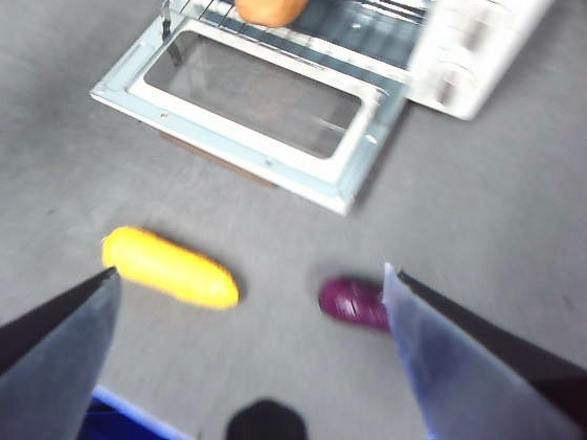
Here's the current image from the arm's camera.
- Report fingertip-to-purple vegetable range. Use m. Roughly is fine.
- Approximately 0.28 m.
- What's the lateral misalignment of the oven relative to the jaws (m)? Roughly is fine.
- Right by 0.03 m.
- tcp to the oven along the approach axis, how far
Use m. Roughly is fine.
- Approximately 0.43 m.
